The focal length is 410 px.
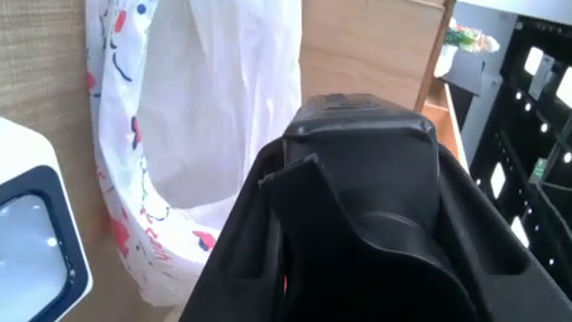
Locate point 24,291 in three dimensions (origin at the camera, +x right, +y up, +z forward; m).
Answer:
(-0.137, -0.069, 0.224)

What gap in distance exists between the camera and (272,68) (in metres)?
0.42

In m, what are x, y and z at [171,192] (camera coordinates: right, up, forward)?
(-0.128, -0.036, 0.472)

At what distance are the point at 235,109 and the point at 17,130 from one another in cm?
26.4

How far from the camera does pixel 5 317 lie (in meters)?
0.21

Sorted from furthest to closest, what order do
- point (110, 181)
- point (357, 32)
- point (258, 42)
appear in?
point (357, 32) → point (258, 42) → point (110, 181)

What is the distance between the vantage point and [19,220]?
21.6 centimetres

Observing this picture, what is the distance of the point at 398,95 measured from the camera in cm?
77.6

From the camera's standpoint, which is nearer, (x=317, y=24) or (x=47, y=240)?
(x=47, y=240)

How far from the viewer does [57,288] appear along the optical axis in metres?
0.24

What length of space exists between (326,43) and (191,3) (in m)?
0.43

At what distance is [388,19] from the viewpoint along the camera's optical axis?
742 mm

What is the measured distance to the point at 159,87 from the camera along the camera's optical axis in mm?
406

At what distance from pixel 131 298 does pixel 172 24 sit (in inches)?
12.01

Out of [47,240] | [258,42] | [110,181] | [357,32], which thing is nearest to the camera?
[47,240]

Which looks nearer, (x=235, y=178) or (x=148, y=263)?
(x=148, y=263)

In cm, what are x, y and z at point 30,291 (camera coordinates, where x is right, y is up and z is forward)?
(-13.6, -7.0, 22.8)

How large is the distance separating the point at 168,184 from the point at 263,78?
157 millimetres

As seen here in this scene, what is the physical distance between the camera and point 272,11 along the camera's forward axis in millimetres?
383

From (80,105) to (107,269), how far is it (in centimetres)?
18.0

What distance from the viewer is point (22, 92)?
0.887 feet

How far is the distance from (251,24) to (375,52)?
424mm

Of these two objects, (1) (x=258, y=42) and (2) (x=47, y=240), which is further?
(1) (x=258, y=42)
